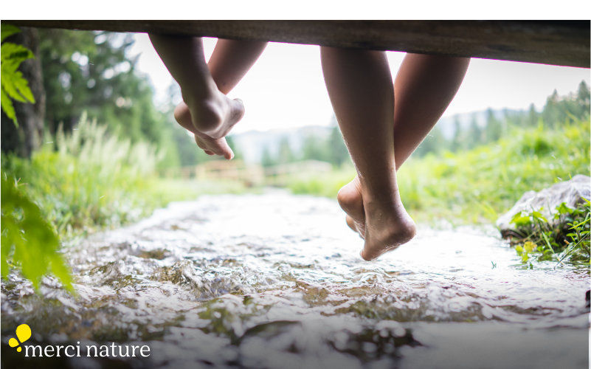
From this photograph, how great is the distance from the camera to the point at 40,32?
3.42m

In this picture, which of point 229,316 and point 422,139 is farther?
point 422,139

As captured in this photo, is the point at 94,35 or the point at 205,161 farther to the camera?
the point at 205,161

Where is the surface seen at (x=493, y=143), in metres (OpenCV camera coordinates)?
(2.19, -0.45, 3.78)

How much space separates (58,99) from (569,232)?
10405 mm

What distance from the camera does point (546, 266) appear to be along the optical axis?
99 cm

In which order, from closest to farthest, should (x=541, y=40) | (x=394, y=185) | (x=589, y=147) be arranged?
(x=541, y=40) < (x=394, y=185) < (x=589, y=147)

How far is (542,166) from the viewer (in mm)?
2268

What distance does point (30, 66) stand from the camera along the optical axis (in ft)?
9.23

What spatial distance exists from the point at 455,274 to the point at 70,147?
3120mm

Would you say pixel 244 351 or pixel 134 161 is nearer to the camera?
pixel 244 351

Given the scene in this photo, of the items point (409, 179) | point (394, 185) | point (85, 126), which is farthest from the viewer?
point (409, 179)

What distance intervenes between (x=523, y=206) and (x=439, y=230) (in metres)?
0.46

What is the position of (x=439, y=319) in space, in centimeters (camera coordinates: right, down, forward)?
(28, 26, 66)

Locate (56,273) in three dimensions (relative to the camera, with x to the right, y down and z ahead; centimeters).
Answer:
(-36, 13, 51)

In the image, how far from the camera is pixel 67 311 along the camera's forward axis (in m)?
0.69

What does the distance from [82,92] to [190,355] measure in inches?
415

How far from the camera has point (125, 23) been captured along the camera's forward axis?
782 millimetres

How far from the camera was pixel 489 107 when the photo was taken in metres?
3.54

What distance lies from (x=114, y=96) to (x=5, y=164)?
9.06m

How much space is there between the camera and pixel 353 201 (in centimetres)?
103

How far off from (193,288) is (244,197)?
4.75 metres

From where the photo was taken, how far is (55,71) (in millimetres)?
8406
